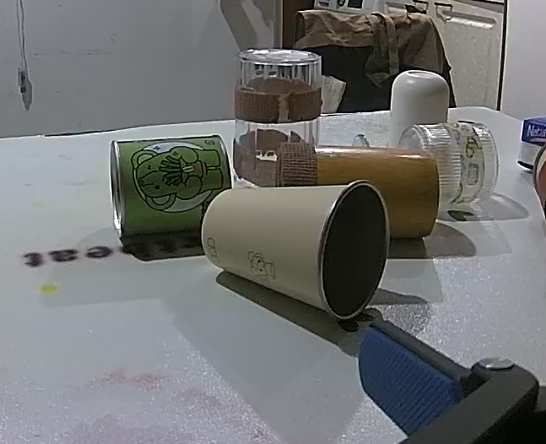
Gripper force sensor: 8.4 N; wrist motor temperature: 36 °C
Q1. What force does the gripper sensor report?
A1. 8.4 N

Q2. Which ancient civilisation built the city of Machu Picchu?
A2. The Inca civilisation

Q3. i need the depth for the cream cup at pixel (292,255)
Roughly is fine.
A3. 359 millimetres

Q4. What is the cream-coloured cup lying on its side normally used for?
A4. Holding drinks

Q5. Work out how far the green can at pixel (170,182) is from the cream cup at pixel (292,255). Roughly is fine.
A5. 130 millimetres

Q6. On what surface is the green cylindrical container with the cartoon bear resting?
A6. A white tabletop

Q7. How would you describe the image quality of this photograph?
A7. The image is somewhat grainy, with muted colours and limited fine detail.

